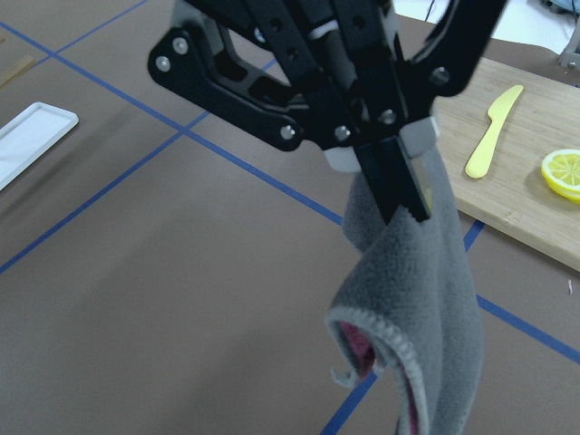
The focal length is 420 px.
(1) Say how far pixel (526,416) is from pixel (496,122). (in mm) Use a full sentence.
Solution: Measured in 3D, the distance from pixel (526,416) to pixel (496,122) is 320 millimetres.
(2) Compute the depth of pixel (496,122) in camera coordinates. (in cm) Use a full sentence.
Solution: In camera coordinates, pixel (496,122) has a depth of 49.2 centimetres.
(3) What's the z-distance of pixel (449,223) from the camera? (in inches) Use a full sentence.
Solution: The z-distance from the camera to pixel (449,223) is 7.1 inches.
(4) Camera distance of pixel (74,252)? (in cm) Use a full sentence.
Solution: In this image, the depth of pixel (74,252) is roughly 49.2 centimetres.
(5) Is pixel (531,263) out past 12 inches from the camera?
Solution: Yes.
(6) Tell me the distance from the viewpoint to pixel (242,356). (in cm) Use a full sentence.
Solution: Relative to the camera, pixel (242,356) sits at a depth of 38.6 centimetres.
